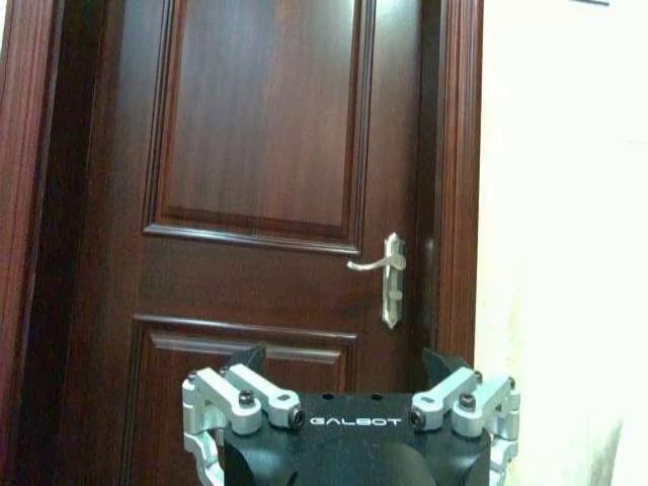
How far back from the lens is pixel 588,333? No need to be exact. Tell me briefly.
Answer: Depth: 61 cm.
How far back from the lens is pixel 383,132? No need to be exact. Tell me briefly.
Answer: Depth: 71 cm.
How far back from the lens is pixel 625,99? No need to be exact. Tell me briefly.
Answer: Depth: 66 cm.
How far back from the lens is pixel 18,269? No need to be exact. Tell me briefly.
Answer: Depth: 52 cm.
